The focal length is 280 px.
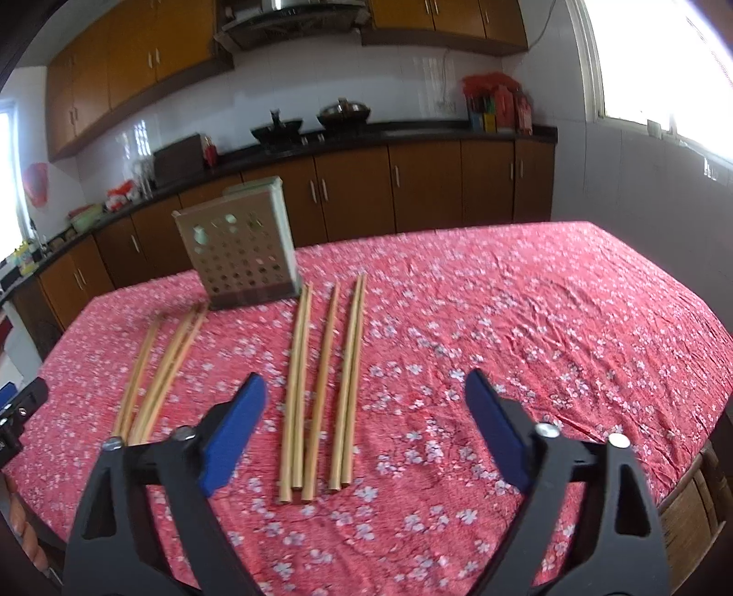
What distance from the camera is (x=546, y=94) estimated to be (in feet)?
4.073

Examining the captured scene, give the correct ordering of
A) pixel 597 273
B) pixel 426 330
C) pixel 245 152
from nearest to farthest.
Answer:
pixel 426 330
pixel 597 273
pixel 245 152

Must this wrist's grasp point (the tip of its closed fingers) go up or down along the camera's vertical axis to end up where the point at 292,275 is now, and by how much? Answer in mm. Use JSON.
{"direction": "up", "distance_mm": 64}

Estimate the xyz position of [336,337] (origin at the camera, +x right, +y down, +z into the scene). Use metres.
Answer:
(-0.030, 0.040, 0.282)

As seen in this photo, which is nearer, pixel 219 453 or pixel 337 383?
pixel 219 453

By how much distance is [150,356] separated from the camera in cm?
27.8

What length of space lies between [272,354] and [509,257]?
0.358 meters

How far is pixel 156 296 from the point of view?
0.412m

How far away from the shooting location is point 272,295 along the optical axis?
0.348 m

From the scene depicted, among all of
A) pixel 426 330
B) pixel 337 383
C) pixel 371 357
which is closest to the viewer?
pixel 337 383

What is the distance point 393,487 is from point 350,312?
197 millimetres

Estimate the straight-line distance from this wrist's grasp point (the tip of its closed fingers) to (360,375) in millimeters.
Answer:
114

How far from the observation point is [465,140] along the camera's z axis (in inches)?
52.22

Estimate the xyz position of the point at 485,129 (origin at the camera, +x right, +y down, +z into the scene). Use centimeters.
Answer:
(84.3, -118.0, 160.6)

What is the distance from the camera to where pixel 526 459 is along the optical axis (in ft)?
0.189

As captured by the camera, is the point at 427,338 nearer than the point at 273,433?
No

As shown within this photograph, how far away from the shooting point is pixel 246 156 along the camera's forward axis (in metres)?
1.614

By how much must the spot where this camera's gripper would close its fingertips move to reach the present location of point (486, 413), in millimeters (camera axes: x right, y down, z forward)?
(41, 4, -43)

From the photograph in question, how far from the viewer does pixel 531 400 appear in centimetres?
18.8

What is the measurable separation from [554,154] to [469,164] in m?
0.708

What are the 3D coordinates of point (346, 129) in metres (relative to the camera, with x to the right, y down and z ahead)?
(-0.115, -0.970, 1.429)

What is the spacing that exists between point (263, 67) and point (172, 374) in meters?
2.028

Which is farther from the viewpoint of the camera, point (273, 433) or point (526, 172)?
point (526, 172)

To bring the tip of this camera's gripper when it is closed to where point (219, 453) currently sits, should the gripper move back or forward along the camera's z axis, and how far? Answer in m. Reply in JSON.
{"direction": "back", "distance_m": 0.062}

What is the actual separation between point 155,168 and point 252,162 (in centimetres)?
101.5

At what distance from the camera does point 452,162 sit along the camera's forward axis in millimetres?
1387

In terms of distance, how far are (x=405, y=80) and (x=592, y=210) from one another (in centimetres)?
151.8
